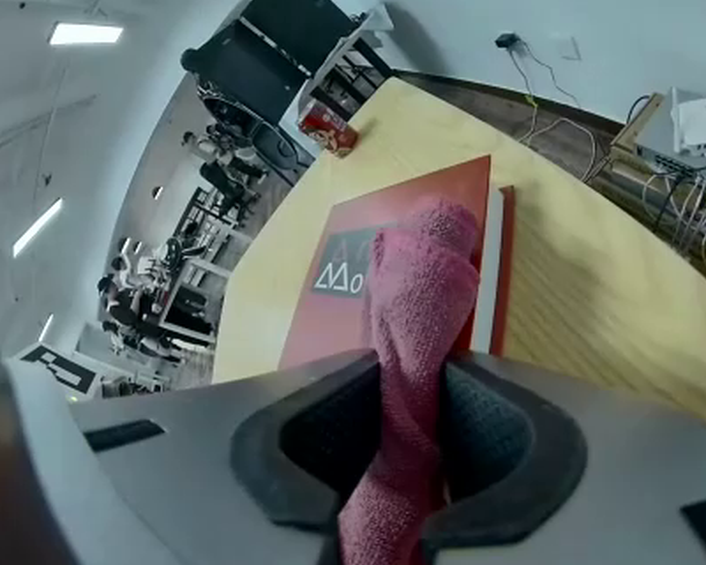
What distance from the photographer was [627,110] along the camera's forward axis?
1.363 ft

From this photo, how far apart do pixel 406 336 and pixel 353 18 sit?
1597mm

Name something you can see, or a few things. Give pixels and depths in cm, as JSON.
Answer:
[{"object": "pink cloth", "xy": [419, 301], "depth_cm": 9.3}]

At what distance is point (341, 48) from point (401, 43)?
775mm

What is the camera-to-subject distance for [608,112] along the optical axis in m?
0.495

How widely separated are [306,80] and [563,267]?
146.7 centimetres

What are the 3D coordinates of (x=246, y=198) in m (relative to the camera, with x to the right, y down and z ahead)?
(-1.841, -1.329, 4.339)

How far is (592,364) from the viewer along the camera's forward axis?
89 millimetres

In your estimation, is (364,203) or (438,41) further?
(438,41)

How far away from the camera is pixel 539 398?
0.064 metres

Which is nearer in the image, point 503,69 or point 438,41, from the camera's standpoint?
point 503,69

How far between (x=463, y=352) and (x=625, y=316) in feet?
0.248

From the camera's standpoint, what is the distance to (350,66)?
7.763 feet

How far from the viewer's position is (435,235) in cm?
9.6

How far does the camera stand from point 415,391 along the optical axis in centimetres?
9.5

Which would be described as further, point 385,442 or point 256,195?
point 256,195

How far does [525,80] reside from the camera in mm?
733

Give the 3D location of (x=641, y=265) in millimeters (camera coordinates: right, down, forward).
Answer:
(126, 1, 77)
